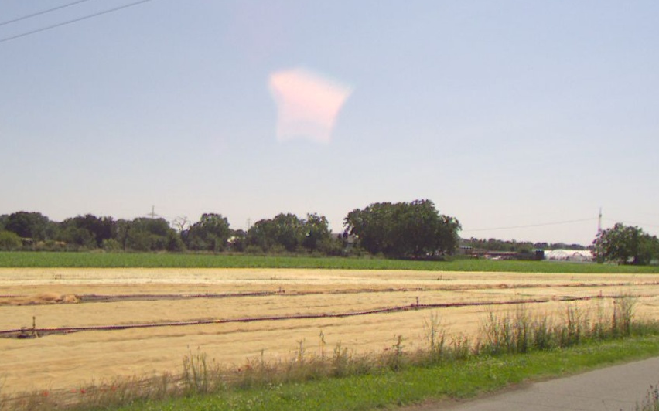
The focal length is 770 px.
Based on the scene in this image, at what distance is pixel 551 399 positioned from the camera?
11.5 metres

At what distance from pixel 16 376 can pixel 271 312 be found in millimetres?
15821

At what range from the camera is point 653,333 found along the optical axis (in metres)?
21.6

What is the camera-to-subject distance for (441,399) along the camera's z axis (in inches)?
434

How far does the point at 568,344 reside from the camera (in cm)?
1816

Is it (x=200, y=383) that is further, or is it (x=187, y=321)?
(x=187, y=321)

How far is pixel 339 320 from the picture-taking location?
24.9 meters

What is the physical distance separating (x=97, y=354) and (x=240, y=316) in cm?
1046

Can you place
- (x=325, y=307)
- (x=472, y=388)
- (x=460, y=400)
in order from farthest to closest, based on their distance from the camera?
(x=325, y=307) > (x=472, y=388) > (x=460, y=400)

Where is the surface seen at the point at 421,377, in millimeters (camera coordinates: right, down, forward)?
(1368, 2559, 12220)

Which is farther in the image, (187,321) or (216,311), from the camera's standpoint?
(216,311)

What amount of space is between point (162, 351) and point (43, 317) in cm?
953

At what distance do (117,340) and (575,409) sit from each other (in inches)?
431

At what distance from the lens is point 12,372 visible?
11.7 meters

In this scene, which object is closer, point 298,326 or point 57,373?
point 57,373

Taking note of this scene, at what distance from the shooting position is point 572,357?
15.6 metres

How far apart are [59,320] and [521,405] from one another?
48.0 ft

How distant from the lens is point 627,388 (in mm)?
12908

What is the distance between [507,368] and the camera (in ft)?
44.8

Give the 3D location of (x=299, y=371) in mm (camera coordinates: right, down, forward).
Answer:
(-436, 2349, 11237)

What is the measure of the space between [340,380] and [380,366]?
1.71m

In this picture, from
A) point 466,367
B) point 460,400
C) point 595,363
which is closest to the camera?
point 460,400

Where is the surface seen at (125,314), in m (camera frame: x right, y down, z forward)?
(-6.61, 3.43, 24.29)
